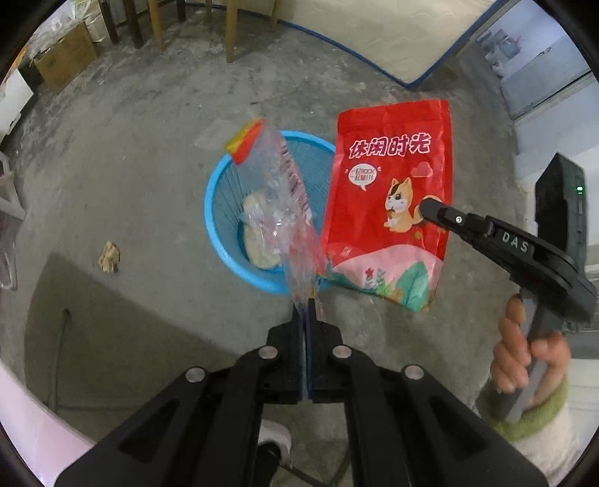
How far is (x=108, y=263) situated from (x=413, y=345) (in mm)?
810

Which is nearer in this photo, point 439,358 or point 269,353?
point 269,353

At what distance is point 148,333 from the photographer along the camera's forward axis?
0.410 metres

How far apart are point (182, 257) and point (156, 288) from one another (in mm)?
94

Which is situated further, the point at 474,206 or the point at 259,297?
the point at 474,206

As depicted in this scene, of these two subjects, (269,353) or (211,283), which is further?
(211,283)

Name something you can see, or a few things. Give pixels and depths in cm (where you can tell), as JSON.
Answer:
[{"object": "red snack bag", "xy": [389, 195]}, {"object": "crumpled paper scrap", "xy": [109, 257], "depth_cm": 40.9}, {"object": "clear plastic wrapper", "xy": [279, 195]}, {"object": "blue basket", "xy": [217, 224], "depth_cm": 29.5}, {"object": "cardboard box", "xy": [65, 56]}]

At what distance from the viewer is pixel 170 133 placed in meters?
0.490

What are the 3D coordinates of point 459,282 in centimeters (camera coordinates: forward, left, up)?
(60.4, -51.3, -10.0)

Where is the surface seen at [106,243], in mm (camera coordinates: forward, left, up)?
(415, 467, 18)

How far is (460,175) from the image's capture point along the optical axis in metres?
0.707

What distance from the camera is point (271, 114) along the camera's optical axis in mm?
562

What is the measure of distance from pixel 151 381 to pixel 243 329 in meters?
0.273

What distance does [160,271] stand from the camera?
0.442m

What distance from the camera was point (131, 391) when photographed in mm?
366

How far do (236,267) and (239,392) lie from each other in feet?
0.751

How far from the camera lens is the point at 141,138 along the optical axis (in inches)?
18.46

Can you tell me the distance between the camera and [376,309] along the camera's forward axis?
52.8 cm
